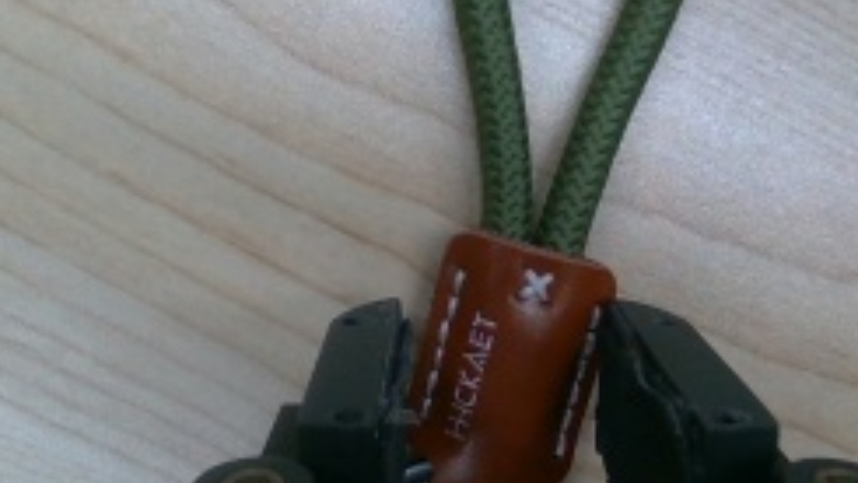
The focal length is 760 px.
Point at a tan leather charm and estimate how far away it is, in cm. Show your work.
Location: (502, 369)
Opposite edges: (420, 358), (586, 402)
Apparent span = √((586 - 420)² + (402 - 358)²) = 172 px
Actual span ≈ 2.0 cm
Depth = focal length · actual span / apparent span = 760 · 2.0 / 172 = 8.8 cm
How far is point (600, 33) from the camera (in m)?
0.11
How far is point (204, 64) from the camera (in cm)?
10.7
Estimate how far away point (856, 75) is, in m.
0.11
